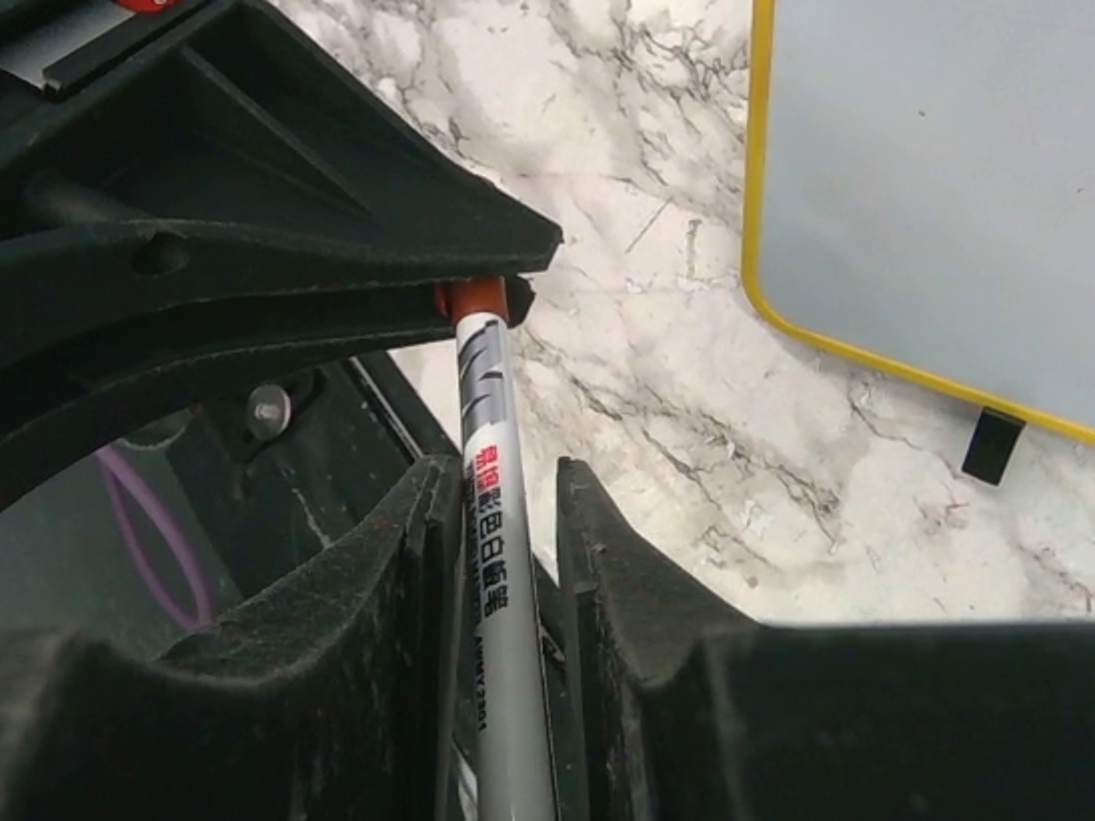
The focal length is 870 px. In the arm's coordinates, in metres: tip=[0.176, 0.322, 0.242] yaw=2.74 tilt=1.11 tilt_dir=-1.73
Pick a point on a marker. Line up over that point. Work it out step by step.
Marker: at (513, 747)
Where the gripper would land: (508, 474)
Gap right in the picture ~ 0.015 m
Gap up in the picture ~ -0.037 m
Picture right, in the arm's axes = (cos(yaw), sin(yaw)) = (cos(2.74), sin(2.74)) = (-0.920, 0.391)
Picture up, in the arm's axes = (-sin(yaw), cos(yaw)) = (-0.391, -0.920)
Move = gap right * picture right + gap up * picture up = 0.015 * (-0.920, 0.391) + (-0.037) * (-0.391, -0.920) = (0.001, 0.040) m
Target = tip + move = (0.176, 0.322) + (0.001, 0.040) = (0.177, 0.362) m
Distance to move = sqrt(0.001**2 + 0.040**2) = 0.040 m
Lined up already (within 0.02 m)? 0.040 >= 0.02, so no
